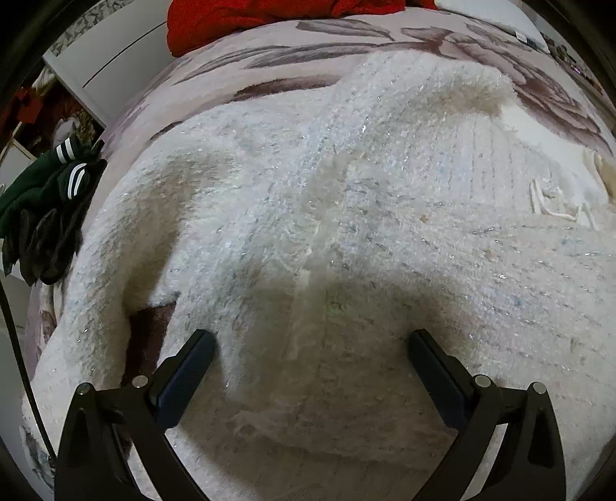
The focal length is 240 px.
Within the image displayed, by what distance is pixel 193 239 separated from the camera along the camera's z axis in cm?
11.6

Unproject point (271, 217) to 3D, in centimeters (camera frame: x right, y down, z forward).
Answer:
(-1.7, -1.9, 10.7)

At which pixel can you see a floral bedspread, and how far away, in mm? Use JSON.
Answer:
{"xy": [269, 65], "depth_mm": 178}

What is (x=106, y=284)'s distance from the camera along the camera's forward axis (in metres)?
0.091

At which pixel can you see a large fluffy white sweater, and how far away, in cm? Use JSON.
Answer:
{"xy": [346, 215], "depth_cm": 10.6}

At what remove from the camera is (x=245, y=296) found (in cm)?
10.2

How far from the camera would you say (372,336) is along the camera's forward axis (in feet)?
0.300

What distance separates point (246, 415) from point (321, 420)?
3.4 centimetres

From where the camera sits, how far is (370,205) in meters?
0.106

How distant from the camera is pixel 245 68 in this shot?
0.187 m

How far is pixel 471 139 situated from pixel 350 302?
124 millimetres

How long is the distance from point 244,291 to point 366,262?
55 mm

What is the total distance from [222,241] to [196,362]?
0.191 ft

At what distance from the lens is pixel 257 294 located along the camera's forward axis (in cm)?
10.2

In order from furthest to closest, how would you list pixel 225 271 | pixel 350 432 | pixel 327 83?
pixel 327 83
pixel 225 271
pixel 350 432

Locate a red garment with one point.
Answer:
(250,15)

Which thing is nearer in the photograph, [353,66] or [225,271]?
[225,271]

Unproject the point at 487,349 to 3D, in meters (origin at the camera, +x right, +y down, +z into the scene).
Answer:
(0.078, 0.039, 0.073)

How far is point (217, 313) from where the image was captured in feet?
0.332
